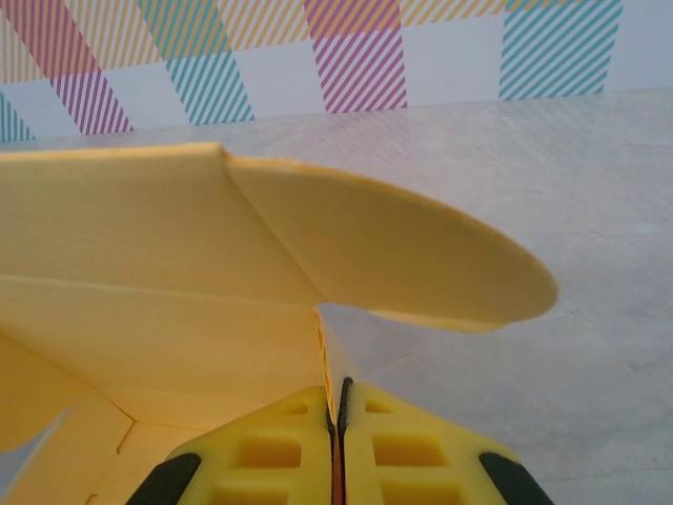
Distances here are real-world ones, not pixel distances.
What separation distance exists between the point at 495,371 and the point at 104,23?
502 millimetres

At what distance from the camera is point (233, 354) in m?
0.12

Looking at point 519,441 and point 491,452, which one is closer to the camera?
point 491,452

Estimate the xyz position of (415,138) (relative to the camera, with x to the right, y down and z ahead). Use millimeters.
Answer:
(77, -105, 376)

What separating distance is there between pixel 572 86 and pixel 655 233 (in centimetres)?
19.0

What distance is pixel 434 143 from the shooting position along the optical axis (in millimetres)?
362

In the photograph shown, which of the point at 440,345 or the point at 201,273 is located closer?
the point at 201,273

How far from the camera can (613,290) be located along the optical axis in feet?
0.72

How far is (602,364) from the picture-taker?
19.4 centimetres

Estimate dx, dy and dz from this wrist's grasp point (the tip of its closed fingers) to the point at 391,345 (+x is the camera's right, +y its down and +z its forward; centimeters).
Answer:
(3.1, 1.5, 13.2)

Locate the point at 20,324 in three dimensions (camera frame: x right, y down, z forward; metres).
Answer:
(-0.097, 0.022, 0.127)

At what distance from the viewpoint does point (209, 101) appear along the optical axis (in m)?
0.47

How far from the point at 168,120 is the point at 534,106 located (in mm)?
408

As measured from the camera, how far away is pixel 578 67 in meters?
0.36

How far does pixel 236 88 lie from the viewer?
45.4 cm

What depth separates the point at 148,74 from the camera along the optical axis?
0.47 m

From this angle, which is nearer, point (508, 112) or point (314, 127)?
point (508, 112)

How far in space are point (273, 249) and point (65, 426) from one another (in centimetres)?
15.5

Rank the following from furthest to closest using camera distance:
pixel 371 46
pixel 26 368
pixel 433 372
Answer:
pixel 371 46 > pixel 433 372 > pixel 26 368

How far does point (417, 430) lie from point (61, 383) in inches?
5.96

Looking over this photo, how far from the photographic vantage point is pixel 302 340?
0.343 ft

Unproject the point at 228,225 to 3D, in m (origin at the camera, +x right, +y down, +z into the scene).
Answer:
(-0.017, -0.005, 0.070)

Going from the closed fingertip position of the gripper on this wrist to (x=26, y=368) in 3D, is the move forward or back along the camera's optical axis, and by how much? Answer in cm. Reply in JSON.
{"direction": "forward", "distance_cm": 5.3}

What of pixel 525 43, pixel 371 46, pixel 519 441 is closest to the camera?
pixel 519 441

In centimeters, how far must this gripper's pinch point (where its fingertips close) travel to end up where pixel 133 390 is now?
11.2

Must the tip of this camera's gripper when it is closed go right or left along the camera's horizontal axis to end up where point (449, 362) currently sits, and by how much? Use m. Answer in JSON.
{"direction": "right", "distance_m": 0.059}

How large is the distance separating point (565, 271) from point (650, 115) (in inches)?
7.70
